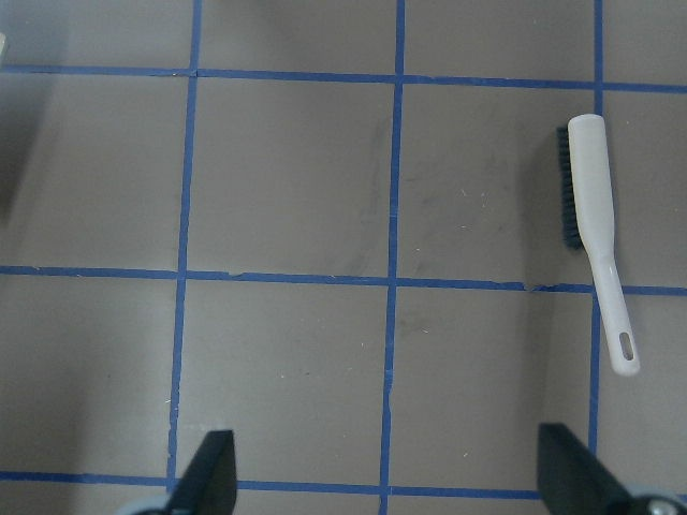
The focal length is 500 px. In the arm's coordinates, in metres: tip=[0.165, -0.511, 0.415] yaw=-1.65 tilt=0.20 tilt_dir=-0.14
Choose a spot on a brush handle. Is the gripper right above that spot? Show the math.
Brush handle: pixel (607, 281)
Where the gripper would land: (356, 344)
Gap right in the image ≈ 0.255 m
Gap up in the image ≈ 0.063 m
Image right, in the arm's axes = (cos(yaw), sin(yaw)) = (cos(-1.65), sin(-1.65)) = (-0.079, -0.997)
Image up, in the arm's axes = (-sin(yaw), cos(yaw)) = (0.997, -0.079)
Move = gap right * image right + gap up * image up = 0.255 * (-0.079, -0.997) + 0.063 * (0.997, -0.079) = (0.043, -0.259) m
New position = tip + move = (0.165, -0.511) + (0.043, -0.259) = (0.208, -0.770) m
Distance to move = sqrt(0.043^2 + (-0.259)^2) = 0.263 m
Lined up (within 0.02 m)? 0.263 >= 0.02, so no
